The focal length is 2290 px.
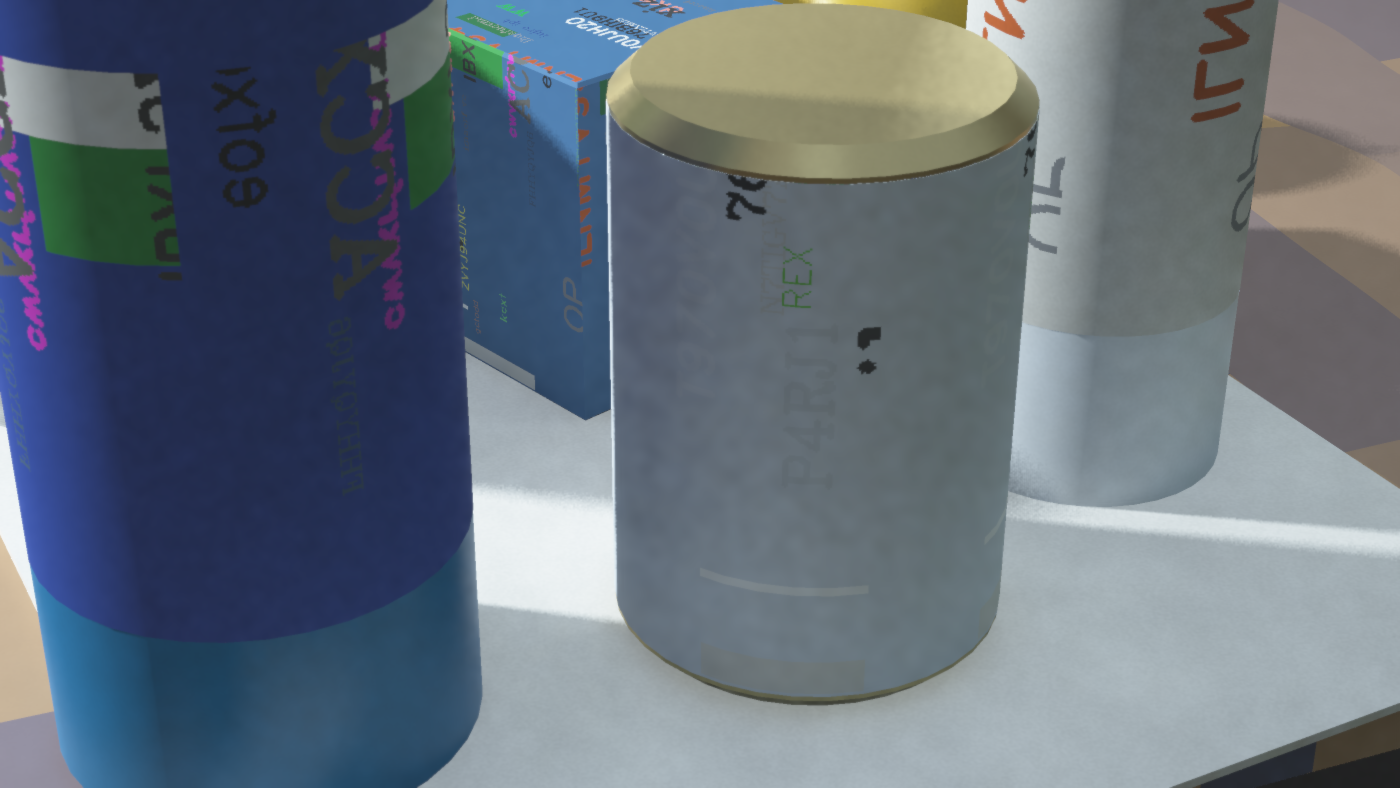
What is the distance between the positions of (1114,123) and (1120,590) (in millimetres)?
91

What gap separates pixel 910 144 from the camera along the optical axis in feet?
1.192

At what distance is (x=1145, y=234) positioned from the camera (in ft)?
1.458

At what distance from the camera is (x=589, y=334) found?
1.623 feet

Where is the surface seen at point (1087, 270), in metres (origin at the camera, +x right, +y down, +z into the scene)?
(0.076, -0.024, 0.449)

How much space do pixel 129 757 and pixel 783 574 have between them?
0.375 ft

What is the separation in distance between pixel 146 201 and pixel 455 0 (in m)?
0.195

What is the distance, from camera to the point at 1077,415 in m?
0.465

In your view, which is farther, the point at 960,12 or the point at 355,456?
the point at 960,12

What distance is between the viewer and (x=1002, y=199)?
0.377 m

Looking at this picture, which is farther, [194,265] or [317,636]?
[317,636]

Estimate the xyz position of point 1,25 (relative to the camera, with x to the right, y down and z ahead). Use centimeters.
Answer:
(-9.7, -5.1, 31.9)

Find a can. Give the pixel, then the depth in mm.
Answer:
(815, 344), 374 mm

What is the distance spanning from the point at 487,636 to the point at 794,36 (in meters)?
0.127

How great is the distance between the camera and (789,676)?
407mm

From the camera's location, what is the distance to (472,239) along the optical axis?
1.684 ft

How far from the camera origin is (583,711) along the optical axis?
41.3cm

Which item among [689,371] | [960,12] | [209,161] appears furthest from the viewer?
[960,12]
